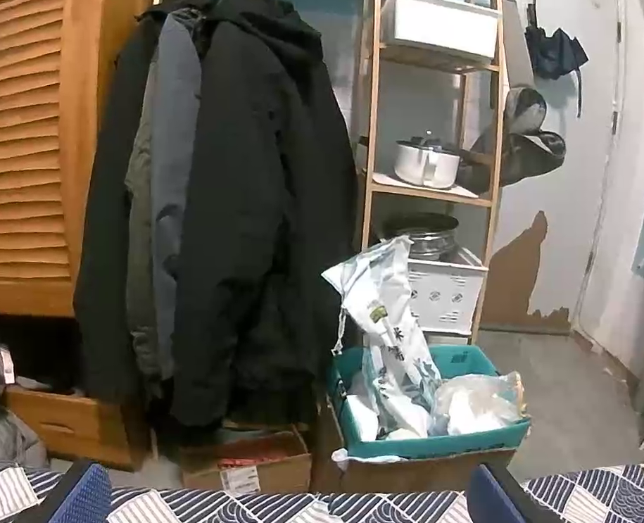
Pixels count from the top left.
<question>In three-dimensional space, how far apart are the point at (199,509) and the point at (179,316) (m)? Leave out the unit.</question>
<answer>0.303</answer>
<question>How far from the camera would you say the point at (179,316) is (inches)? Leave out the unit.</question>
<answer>25.3</answer>
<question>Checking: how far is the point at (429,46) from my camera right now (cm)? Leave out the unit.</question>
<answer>78.2</answer>
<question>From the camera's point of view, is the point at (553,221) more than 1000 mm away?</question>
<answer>yes</answer>
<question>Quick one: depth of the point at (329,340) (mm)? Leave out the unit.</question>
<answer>750</answer>
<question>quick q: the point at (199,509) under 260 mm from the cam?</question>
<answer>no</answer>
